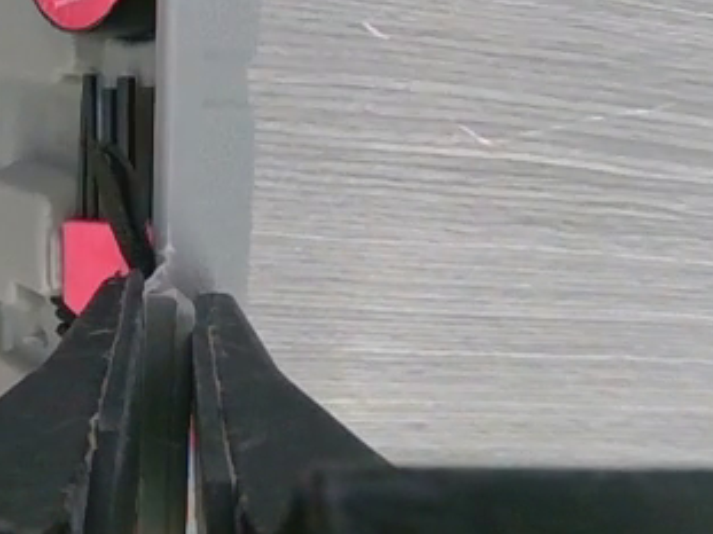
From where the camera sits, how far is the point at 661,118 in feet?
1.14

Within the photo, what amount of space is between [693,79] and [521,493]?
1.101 feet

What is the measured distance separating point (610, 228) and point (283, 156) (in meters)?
0.12

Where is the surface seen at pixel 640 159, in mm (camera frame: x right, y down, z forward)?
(92, -37, 347)

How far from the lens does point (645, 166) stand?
348 millimetres

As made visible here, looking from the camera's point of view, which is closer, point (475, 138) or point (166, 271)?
point (166, 271)

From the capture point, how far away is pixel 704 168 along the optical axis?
0.36 meters

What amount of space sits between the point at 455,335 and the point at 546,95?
0.08 meters

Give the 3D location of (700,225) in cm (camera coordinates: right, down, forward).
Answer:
(11.6, -1.5, 36.4)

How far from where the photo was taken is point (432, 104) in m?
0.31

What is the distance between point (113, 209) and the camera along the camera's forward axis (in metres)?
0.15

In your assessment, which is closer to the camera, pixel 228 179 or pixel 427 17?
pixel 228 179

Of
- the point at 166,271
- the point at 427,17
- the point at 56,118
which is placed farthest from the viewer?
the point at 427,17

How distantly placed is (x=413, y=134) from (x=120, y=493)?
0.779 ft

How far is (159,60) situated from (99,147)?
33mm

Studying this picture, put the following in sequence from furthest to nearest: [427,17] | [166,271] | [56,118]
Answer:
[427,17]
[56,118]
[166,271]

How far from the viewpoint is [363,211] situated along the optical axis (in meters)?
0.31

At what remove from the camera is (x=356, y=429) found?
0.33 m

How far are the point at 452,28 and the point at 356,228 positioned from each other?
0.221 feet

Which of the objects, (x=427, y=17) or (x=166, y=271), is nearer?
(x=166, y=271)

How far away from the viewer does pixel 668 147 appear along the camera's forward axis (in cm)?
35.0

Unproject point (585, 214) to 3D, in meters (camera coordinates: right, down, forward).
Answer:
(0.074, -0.018, 0.344)

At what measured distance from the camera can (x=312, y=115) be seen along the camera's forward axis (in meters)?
0.29
